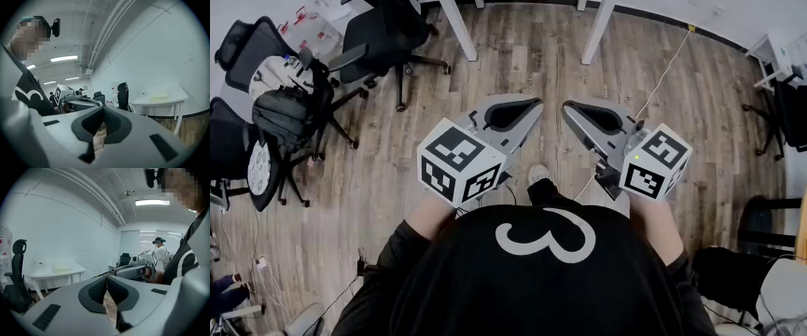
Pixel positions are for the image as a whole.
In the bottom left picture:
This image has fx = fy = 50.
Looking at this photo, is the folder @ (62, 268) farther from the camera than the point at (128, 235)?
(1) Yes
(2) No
2
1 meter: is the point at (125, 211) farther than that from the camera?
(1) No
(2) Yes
2
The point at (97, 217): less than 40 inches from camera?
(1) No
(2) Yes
1
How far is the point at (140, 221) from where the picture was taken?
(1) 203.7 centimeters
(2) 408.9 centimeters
1
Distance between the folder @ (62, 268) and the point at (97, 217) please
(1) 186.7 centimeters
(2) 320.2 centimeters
1
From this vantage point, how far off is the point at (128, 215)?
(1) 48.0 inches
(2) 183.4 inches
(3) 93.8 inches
3
